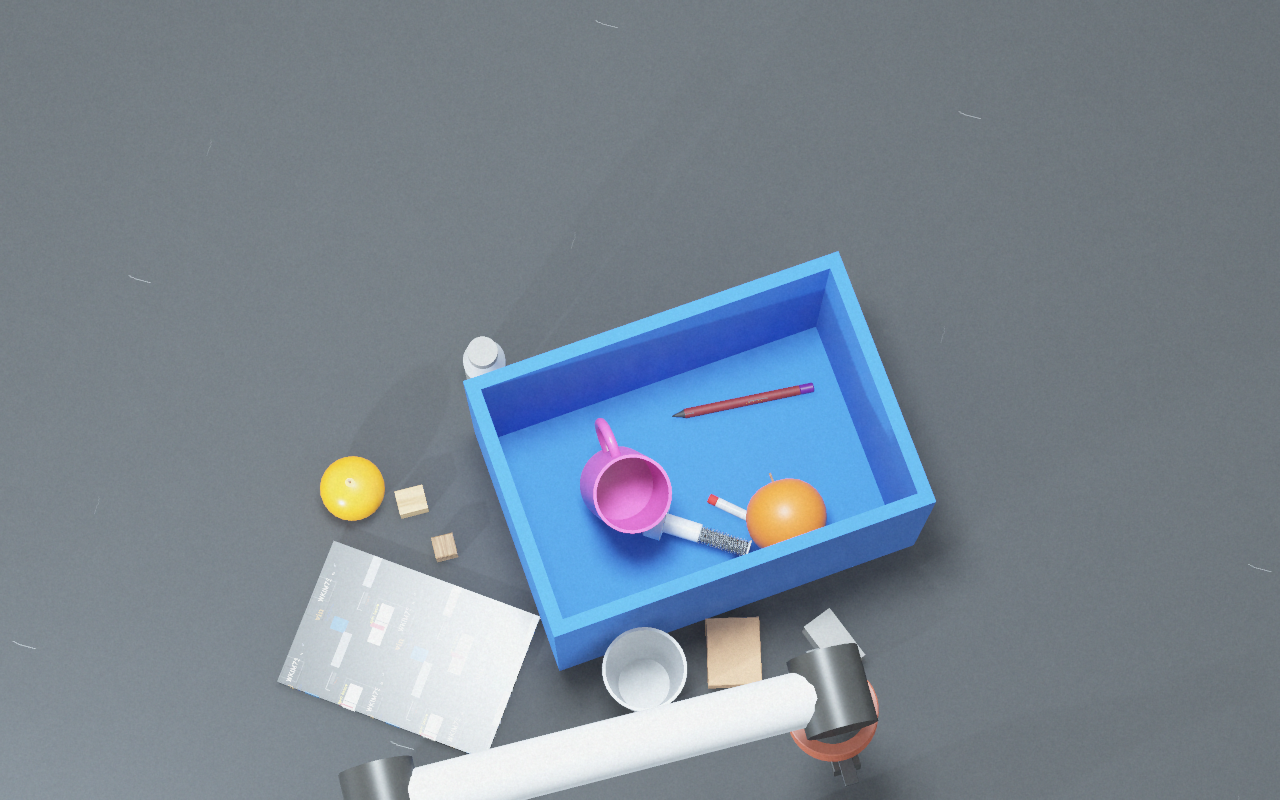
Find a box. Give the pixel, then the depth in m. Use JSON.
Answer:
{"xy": [733, 651], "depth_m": 2.883}

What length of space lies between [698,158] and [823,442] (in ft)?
1.081

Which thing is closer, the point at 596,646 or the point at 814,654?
the point at 814,654

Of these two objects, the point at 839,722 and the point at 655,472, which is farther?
the point at 655,472

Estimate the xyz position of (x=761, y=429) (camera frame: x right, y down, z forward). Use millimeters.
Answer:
(124, 30, 2956)

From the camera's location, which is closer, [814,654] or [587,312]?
[814,654]

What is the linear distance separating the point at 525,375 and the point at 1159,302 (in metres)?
0.693

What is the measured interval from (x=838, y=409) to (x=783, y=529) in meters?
0.176

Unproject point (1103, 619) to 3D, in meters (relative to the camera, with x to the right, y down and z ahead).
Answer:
(0.466, 0.221, 2.915)

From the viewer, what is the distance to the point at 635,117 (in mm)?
3037

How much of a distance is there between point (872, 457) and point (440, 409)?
0.443 meters

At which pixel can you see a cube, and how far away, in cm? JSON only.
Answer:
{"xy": [444, 547], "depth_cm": 290.7}

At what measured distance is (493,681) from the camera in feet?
9.471

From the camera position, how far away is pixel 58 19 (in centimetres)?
306.0

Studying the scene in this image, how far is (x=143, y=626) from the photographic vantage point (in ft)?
9.545

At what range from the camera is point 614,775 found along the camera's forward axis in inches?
97.05

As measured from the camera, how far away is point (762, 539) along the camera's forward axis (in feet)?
9.386

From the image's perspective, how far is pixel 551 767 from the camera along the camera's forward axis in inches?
96.05

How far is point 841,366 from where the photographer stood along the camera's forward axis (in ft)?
9.538
